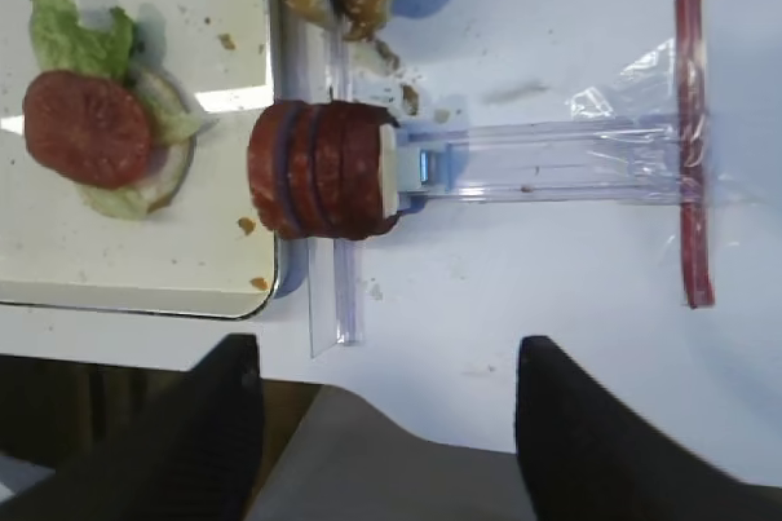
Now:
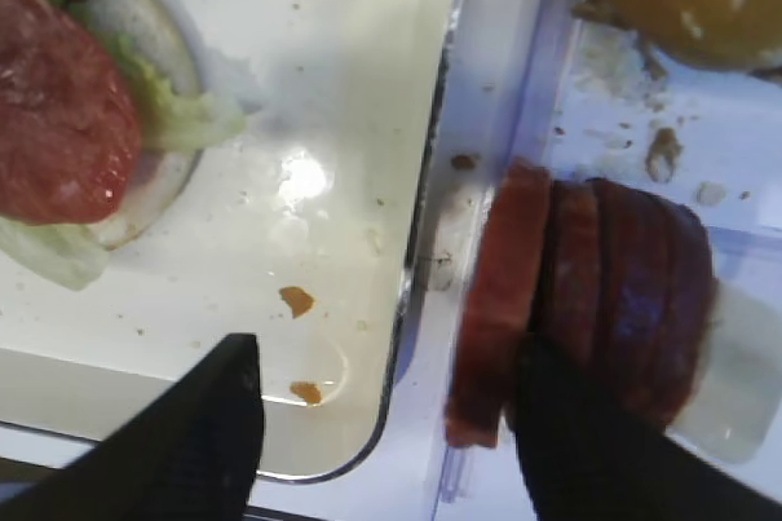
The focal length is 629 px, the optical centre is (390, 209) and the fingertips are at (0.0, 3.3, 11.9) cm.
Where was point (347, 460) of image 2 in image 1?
[262, 302]
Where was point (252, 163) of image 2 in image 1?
[217, 152]
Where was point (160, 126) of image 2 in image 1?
[162, 131]
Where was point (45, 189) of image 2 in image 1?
[114, 166]
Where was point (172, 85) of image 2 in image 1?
[165, 110]
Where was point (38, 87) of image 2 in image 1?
[109, 118]
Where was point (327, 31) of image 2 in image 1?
[240, 78]
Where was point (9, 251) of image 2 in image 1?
[103, 208]
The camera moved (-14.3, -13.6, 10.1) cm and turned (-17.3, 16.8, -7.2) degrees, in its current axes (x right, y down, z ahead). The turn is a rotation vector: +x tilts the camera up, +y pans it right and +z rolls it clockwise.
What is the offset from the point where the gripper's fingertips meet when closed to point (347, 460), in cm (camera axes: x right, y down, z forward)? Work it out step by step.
Match in image 1: (262, 302)
Lens distortion: small
With the camera's turn undone = (262, 302) rotated by (17.3, -16.8, 7.2) degrees = (49, 78)
Disparity in y = 78 − 460 = -382 px
Pixels from centre = 78 − 209 = -131 px
Depth = (focal length × move down − pixels from centre × move ahead) ÷ disparity = (629 × (-13.6) − (-131) × 10.1) ÷ (-382) = (-8554.4 − (-1323.1)) ÷ (-382) = -7231.3 ÷ (-382) = 18.9 cm
Right of the camera = (x − centre x) × depth ÷ focal length = (347 − 390) × 18.9 ÷ 629 = -1.3 cm
Down from the camera = (y − centre y) × depth ÷ focal length = (460 − 209) × 18.9 ÷ 629 = 7.5 cm
From the fingertips = (right, down, depth) − fingertips = (-1.3, 7.5, 18.9) − (0.0, 3.3, 11.9) = (-1.3, 4.2, 7.0) cm
If I closed now, would that point be between the fingertips? no
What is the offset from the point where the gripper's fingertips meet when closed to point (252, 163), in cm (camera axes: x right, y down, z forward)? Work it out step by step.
Match in image 1: (217, 152)
Lens distortion: small
With the camera's turn undone = (217, 152) rotated by (17.3, -16.8, 7.2) degrees = (-10, -118)
Disparity in y = -118 − 163 = -281 px
Pixels from centre = -118 − 209 = -327 px
Depth = (focal length × move down − pixels from centre × move ahead) ÷ disparity = (629 × (-13.6) − (-327) × 10.1) ÷ (-281) = (-8554.4 − (-3302.7)) ÷ (-281) = -5251.7 ÷ (-281) = 18.7 cm
Right of the camera = (x − centre x) × depth ÷ focal length = (252 − 390) × 18.7 ÷ 629 = -4.1 cm
Down from the camera = (y − centre y) × depth ÷ focal length = (163 − 209) × 18.7 ÷ 629 = -1.4 cm
From the fingertips = (right, down, depth) − fingertips = (-4.1, -1.4, 18.7) − (0.0, 3.3, 11.9) = (-4.1, -4.7, 6.8) cm
If I closed now, would that point be between the fingertips? no
